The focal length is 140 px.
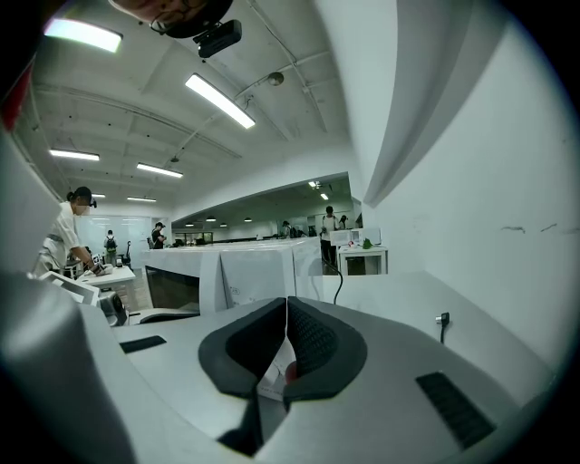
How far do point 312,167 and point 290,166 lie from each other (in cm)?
50.2

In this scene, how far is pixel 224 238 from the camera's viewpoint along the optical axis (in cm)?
498.9

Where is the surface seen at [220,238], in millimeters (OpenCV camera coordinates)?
(-2653, 344, 5015)

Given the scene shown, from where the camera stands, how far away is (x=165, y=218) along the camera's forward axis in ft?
15.556

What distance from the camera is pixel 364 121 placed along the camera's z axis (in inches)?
32.58

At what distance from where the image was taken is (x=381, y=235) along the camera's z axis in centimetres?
168.2

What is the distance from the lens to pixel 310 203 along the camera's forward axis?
14.771ft

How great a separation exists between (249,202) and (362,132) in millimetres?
4256

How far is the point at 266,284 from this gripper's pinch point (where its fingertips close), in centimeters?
2.7

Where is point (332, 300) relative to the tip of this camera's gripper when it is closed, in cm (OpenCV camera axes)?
(18.2, 23.2, 39.8)

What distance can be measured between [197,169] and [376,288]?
17.853ft

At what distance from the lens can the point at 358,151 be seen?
1.602m

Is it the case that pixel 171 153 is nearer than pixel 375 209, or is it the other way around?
pixel 375 209

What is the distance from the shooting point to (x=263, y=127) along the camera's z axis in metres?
2.460

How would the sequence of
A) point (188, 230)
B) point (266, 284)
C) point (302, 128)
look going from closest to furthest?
point (266, 284), point (302, 128), point (188, 230)

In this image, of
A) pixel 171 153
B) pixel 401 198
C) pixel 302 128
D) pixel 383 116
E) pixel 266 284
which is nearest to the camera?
pixel 266 284

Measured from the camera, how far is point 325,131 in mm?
2427

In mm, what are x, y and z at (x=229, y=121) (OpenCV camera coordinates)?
(-1167, -2141, 2173)

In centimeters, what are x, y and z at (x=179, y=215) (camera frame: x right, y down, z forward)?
(-485.6, -65.8, 516.4)

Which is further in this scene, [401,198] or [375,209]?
[375,209]

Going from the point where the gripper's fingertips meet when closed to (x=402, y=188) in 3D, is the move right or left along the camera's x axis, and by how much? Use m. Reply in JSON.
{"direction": "right", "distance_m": 0.821}

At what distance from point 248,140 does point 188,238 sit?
14.652 ft

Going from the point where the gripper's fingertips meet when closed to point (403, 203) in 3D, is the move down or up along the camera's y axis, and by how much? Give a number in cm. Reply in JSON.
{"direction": "up", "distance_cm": 24.7}

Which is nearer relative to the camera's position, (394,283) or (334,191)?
(394,283)

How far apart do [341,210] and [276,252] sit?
4.598 m

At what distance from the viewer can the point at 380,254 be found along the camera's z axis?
1405 millimetres

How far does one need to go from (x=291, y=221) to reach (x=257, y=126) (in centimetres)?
307.0
